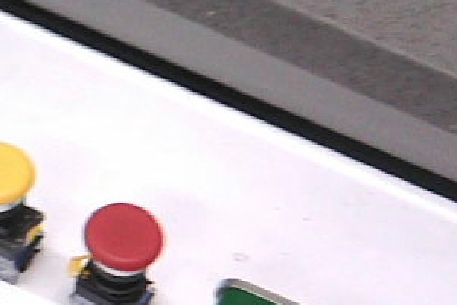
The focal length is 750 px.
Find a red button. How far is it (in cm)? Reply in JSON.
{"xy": [124, 237], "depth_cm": 35.3}
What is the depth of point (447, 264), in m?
0.482
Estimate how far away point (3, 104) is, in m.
0.480
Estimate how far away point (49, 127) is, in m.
0.477
